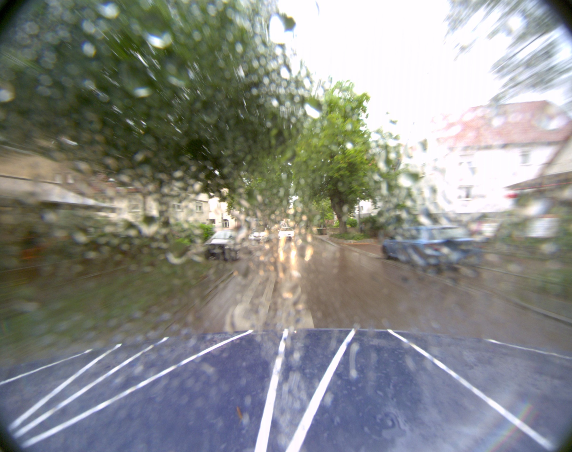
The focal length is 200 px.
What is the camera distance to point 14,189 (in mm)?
6957

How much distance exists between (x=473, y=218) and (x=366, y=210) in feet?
59.7

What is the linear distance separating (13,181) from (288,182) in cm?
1846

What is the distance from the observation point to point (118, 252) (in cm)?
935

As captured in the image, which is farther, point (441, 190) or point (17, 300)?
point (441, 190)

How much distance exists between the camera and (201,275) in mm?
5733

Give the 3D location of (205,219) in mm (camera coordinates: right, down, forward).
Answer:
(-10579, -1176, 25942)

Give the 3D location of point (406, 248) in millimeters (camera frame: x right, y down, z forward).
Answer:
(4216, 722, 7096)

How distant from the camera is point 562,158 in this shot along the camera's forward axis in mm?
9152

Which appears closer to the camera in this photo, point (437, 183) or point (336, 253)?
point (336, 253)

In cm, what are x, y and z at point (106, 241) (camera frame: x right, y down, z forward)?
(-669, 49, 744)

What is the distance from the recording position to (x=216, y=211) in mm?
40666

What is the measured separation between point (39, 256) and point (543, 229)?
1636 centimetres

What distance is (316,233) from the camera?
32462 millimetres

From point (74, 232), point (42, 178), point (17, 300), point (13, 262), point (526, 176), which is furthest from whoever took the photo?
point (526, 176)

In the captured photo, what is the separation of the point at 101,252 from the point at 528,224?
52.0 feet

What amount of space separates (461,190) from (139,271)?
26.4 meters

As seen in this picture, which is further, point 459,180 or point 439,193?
point 439,193

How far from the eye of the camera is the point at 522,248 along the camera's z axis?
7565 mm

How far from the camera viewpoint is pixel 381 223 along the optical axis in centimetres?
1875

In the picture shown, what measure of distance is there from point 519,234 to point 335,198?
10.8 meters

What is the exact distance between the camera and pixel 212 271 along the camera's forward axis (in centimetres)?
673

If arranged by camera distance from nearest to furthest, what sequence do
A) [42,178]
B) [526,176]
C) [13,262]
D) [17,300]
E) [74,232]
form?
[17,300], [13,262], [42,178], [74,232], [526,176]
